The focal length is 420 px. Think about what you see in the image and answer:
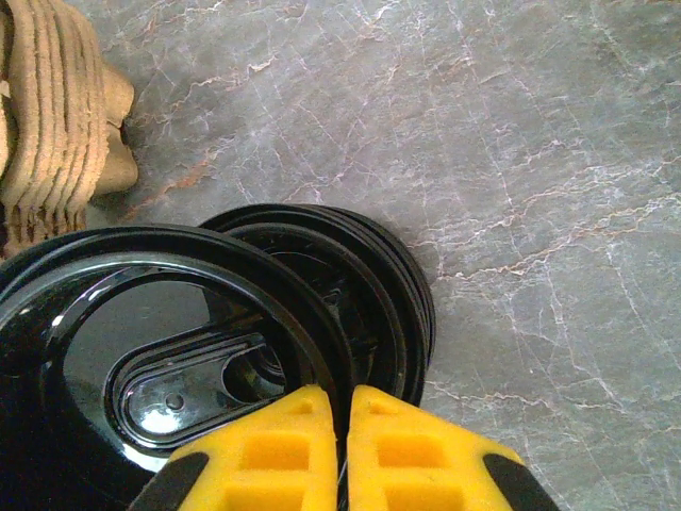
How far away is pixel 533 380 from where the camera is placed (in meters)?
0.159

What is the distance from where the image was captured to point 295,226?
120 mm

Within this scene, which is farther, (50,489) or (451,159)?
(451,159)

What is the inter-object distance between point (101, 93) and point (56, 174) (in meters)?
0.041

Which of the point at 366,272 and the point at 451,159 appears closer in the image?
the point at 366,272

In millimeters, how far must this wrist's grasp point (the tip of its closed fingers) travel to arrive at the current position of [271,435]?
26

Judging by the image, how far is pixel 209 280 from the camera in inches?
3.72

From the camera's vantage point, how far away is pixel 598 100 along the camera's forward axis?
150 mm

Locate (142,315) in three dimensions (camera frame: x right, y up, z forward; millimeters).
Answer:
(-50, -16, 102)

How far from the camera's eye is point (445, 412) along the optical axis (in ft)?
0.560

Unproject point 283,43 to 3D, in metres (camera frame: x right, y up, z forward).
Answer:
(-0.029, 0.099, 0.195)

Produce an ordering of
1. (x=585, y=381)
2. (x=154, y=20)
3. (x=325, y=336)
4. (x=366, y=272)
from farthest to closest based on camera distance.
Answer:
(x=154, y=20) > (x=585, y=381) > (x=366, y=272) > (x=325, y=336)

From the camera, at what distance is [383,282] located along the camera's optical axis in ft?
0.387

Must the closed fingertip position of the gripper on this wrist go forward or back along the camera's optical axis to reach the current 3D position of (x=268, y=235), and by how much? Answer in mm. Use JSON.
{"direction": "forward", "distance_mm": 28}

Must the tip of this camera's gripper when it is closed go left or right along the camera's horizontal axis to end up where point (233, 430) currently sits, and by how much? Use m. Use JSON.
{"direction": "left", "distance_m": 0.019}

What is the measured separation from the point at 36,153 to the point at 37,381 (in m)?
0.098

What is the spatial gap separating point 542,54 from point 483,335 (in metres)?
0.110

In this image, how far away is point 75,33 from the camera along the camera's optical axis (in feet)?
0.561

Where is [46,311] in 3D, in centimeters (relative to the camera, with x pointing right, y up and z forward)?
(-6.9, -1.4, 9.6)

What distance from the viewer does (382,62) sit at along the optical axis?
0.587ft

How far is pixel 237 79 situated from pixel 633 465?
232mm

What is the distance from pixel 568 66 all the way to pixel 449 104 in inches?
1.75

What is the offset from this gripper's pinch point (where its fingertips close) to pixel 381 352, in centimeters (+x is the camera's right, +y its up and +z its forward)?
(1.0, 0.7, 2.5)

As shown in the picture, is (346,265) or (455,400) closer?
(346,265)

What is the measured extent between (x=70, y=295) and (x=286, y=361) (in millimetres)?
53

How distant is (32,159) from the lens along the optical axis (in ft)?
0.509

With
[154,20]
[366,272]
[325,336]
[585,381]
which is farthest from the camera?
[154,20]
